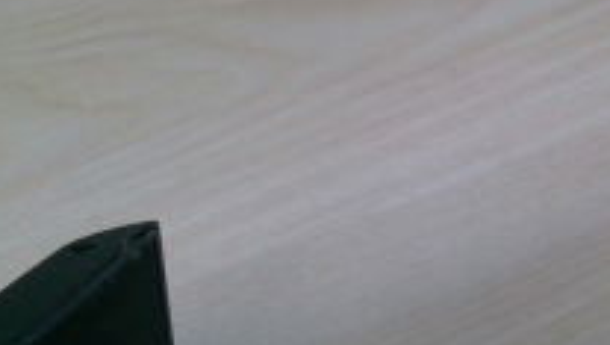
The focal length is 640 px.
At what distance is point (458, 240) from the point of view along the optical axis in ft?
0.435

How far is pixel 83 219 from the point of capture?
0.145m

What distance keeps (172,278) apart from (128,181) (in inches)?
1.05

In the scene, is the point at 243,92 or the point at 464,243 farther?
the point at 243,92

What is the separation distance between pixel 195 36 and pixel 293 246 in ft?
0.214

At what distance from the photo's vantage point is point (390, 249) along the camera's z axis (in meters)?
0.133

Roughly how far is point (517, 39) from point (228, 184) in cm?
8.2

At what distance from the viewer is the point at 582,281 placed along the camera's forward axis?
124mm

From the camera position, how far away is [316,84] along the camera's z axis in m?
0.159

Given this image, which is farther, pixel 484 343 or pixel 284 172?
pixel 284 172

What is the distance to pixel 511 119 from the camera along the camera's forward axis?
0.148m

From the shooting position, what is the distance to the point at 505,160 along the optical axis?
0.142 meters

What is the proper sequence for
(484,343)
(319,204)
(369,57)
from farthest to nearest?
(369,57) > (319,204) > (484,343)

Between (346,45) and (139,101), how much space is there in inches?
2.02

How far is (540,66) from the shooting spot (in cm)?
15.6

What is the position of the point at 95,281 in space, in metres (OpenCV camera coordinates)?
(-0.023, 0.012, 0.075)

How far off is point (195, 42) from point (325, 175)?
5.2cm

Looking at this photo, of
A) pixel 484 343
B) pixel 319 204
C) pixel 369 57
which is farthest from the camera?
pixel 369 57

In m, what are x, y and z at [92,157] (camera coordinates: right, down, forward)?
(-0.046, -0.003, 0.154)

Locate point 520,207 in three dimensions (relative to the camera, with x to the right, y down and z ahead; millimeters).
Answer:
(47, 8, 135)

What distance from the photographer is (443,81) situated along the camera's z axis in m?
0.156
